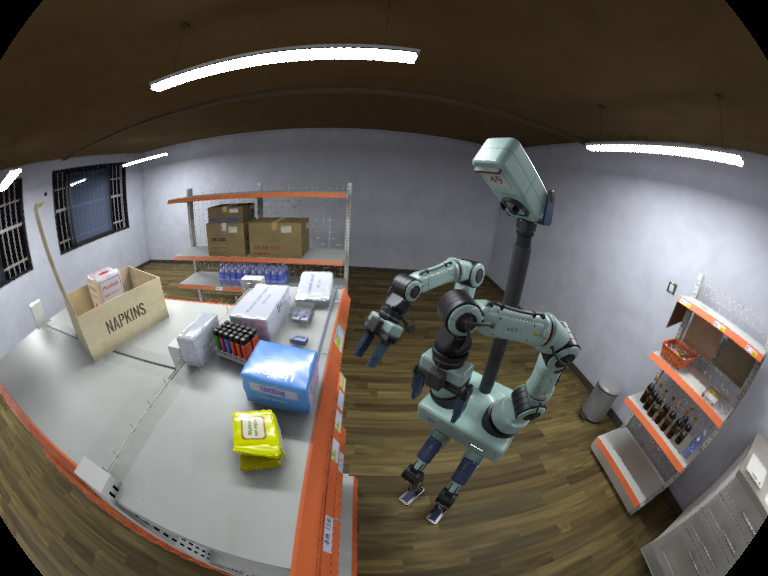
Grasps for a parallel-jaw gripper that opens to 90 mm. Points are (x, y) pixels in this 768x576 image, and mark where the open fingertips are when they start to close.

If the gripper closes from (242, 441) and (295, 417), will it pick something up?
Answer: No

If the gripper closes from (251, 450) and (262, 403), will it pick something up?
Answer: No

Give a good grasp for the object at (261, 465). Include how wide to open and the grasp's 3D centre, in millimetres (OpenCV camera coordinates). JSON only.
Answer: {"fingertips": [[230, 445], [289, 438]], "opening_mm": 87, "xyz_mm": [-168, 209, 296]}

